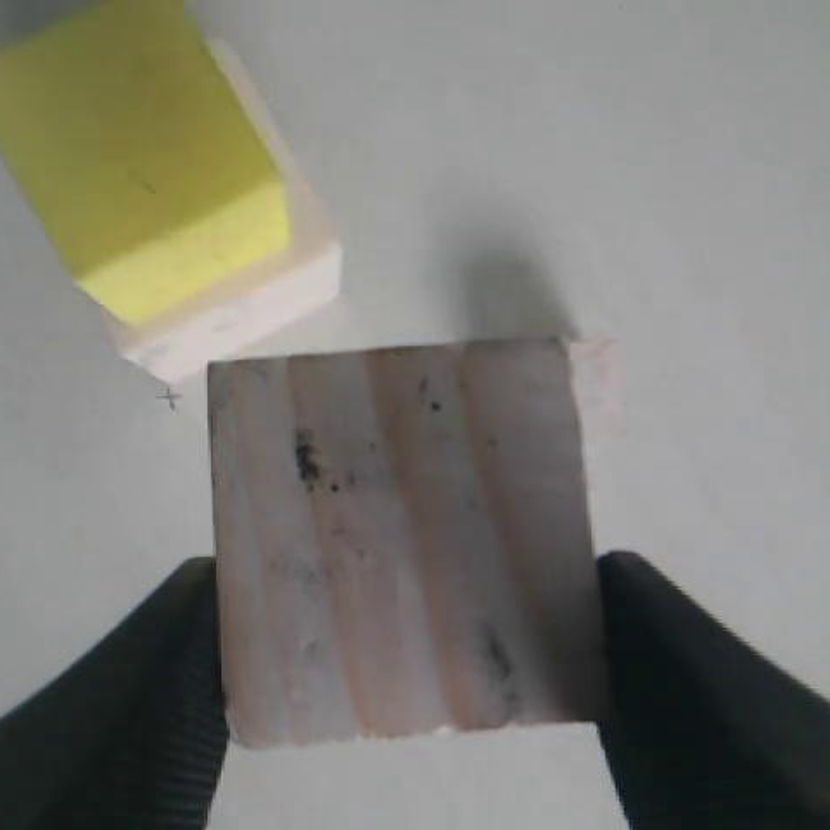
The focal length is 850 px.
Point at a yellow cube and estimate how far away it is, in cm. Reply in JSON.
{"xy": [137, 156], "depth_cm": 21.8}
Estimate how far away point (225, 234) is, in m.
0.23
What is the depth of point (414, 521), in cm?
10.3
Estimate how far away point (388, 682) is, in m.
0.08
